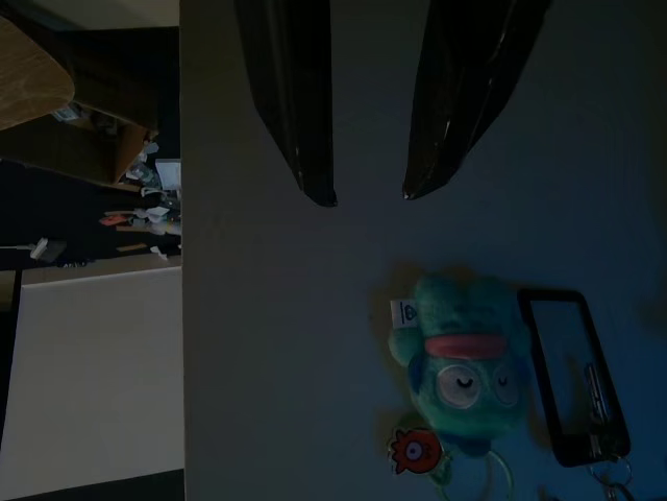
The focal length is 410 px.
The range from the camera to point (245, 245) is eleven inches.
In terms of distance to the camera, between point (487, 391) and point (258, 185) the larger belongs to point (258, 185).
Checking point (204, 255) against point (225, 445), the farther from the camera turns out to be point (204, 255).
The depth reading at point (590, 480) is ten inches.
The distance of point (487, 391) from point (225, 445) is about six inches.
